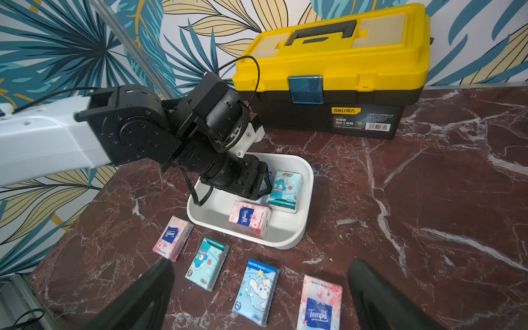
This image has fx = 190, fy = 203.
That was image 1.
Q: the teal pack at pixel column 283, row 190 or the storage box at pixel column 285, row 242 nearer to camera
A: The storage box
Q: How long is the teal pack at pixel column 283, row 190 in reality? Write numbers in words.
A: Eight centimetres
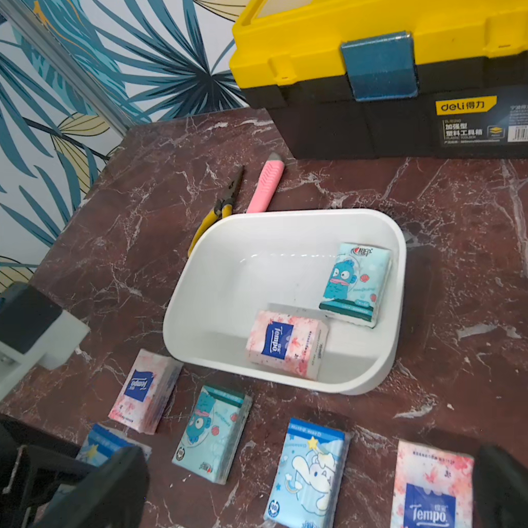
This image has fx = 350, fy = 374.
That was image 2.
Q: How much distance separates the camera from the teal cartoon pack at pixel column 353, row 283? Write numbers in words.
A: Thirty-four centimetres
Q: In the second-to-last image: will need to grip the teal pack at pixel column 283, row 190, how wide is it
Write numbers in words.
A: Five centimetres
